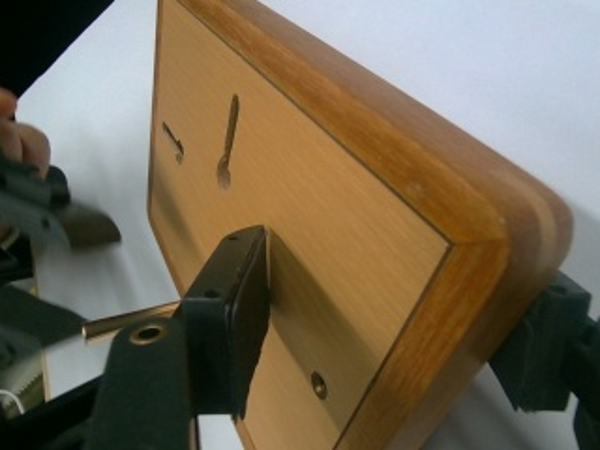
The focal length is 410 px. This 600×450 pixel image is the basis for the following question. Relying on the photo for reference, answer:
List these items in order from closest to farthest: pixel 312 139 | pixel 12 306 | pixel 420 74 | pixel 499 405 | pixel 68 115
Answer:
pixel 312 139 < pixel 499 405 < pixel 12 306 < pixel 420 74 < pixel 68 115

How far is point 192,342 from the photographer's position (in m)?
0.072

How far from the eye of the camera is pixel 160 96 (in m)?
0.189

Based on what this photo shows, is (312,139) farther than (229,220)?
No

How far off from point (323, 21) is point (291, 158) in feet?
0.611

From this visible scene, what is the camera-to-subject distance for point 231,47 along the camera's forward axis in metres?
0.114

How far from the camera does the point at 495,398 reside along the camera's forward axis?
120 millimetres

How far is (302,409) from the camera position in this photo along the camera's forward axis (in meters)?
0.096

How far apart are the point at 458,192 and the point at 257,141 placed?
0.059m

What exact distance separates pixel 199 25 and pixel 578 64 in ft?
0.466

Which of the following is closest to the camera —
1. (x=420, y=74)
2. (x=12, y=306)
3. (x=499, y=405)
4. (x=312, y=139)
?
(x=312, y=139)

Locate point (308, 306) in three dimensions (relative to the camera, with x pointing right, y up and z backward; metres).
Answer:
(0.002, -0.018, -0.091)

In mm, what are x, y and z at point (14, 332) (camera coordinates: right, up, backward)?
(-93, -35, -139)

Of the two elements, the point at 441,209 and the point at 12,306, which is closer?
the point at 441,209

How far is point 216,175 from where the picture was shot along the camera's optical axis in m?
0.142

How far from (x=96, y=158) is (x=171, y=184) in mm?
150

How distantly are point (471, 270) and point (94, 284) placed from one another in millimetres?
238

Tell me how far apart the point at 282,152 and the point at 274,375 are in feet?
0.196

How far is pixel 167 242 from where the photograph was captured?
0.200m

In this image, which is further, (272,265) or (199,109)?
(199,109)

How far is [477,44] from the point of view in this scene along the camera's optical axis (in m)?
0.179

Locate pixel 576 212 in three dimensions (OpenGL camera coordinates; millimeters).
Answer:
(92, 4, -129)

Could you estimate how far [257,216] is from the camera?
4.35 inches
